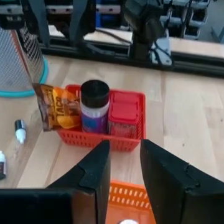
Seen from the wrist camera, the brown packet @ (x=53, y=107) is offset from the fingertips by 4 inches to the left.
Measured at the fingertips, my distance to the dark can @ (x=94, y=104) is 8 inches.
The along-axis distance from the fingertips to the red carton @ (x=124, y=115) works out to 8 inches.
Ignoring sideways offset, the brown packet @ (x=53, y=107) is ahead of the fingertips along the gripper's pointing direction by 8 inches.
